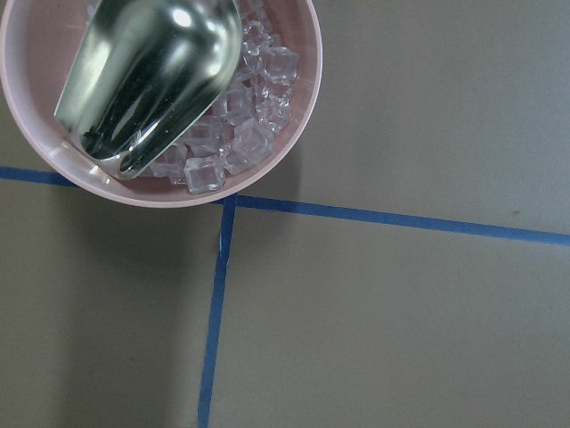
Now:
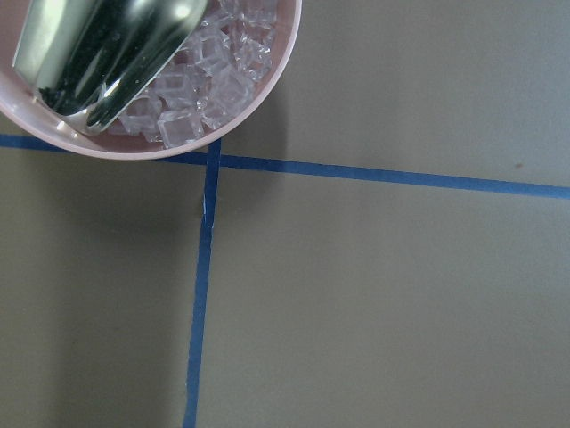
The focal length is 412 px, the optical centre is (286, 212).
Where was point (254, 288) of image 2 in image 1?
[264, 322]
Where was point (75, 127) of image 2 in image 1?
[108, 171]
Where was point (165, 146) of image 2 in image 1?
[188, 189]
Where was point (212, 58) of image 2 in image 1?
[236, 111]
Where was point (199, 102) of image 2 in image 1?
[221, 150]
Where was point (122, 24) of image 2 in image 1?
[155, 78]
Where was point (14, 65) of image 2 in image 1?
[55, 114]
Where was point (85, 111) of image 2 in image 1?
[119, 156]
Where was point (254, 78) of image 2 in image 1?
[273, 129]
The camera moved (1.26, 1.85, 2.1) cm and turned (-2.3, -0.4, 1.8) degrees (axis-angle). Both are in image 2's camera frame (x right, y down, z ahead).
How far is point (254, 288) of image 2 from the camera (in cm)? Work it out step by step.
Match in image 1: (264, 322)
Lens distortion: small
Corrected for the turn = (264, 322) rotated by (2.3, 0.4, -1.8) degrees = (270, 305)
Shift in y = 305 - 288 = 17 px
Pixels from centre = 305 - 212 = 93 px
Depth = (focal length · move down - pixels from centre · move ahead) / shift = (412 · 1.85 - 93 · 2.1) / 17 = (762.2 - 195.3) / 17 = 566.9 / 17 = 33.3 cm
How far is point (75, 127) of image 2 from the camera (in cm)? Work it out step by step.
Match in image 1: (108, 171)
Lens distortion: small
Corrected for the turn = (108, 171) rotated by (2.3, 0.4, -1.8) degrees = (109, 160)
Shift in x = 109 - 75 = 34 px
Pixels from centre = 109 - 286 = -177 px
Depth = (focal length · move right - pixels from centre · move ahead) / shift = (412 · 1.26 - (-177) · 2.1) / 34 = (519.12 - (-371.7)) / 34 = 890.82 / 34 = 26.2 cm
